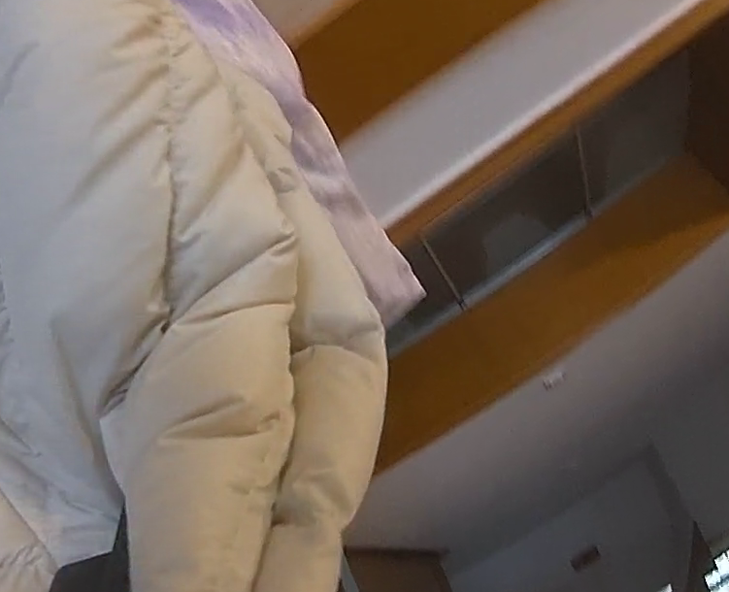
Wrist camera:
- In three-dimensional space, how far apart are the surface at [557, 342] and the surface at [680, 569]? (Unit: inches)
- 101.8 inches
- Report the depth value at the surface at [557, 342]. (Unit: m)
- 1.713 metres
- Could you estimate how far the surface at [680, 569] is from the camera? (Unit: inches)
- 124.5 inches
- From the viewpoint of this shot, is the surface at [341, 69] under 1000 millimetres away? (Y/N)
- Y
